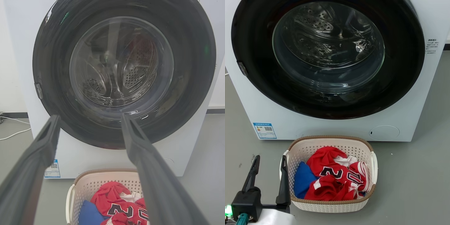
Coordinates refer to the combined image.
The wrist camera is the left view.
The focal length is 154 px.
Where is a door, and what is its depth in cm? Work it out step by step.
Position in the image: (196, 62)
Edges: (33, 74), (213, 74)
Size in the image = 213 - 33 = 180 px
True size ≈ 48.7 cm
Distance = focal length × true size / size in the image = 154 × 48.7 / 180 = 41.7 cm
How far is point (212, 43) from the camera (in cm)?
36.6
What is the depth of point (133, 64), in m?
0.488
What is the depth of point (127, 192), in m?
0.567
